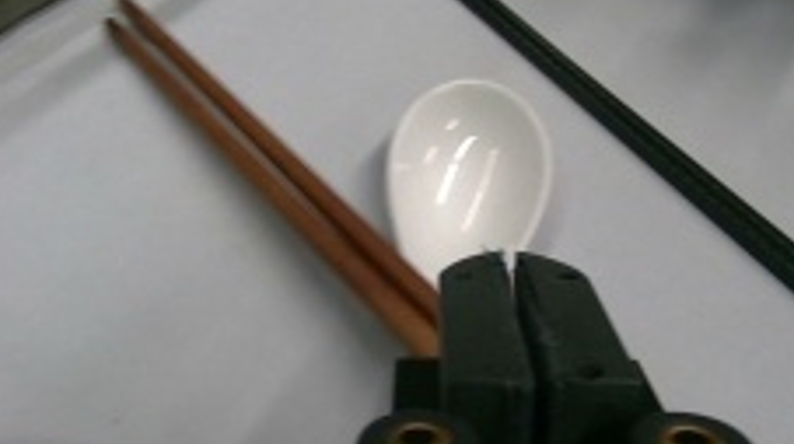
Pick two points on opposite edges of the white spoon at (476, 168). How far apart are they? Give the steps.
Physical span ~ 4.7 cm
Opposite edges: (387, 204), (547, 141)
Span in pixels = sqrt((547 - 387)**2 + (204 - 141)**2) = 172 px
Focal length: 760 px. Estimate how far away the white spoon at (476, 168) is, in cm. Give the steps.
Depth = focal length * physical span / span in pixels = 760 * 4.7 / 172 = 20.8 cm
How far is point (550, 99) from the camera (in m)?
0.243
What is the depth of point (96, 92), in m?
0.208
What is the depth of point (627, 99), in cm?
24.9
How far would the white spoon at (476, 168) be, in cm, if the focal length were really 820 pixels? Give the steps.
Depth = focal length * physical span / span in pixels = 820 * 4.7 / 172 = 22.4 cm
